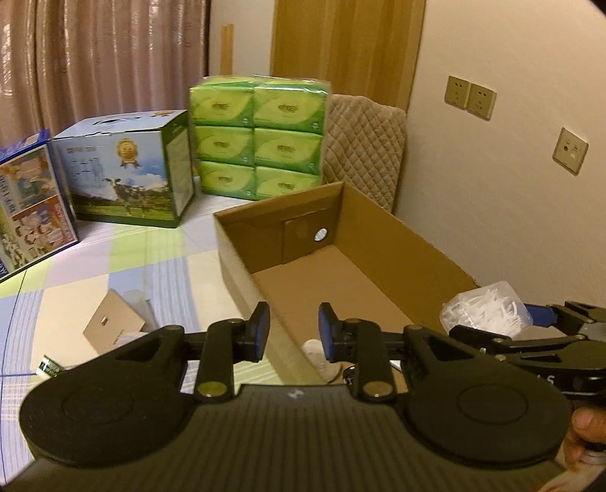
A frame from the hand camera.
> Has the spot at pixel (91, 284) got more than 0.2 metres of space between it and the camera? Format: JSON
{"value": true}
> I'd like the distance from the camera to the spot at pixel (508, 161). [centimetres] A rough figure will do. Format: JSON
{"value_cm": 57}
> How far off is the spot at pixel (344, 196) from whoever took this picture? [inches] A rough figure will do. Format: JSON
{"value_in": 17}
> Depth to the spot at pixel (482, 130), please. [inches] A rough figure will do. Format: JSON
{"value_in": 24}
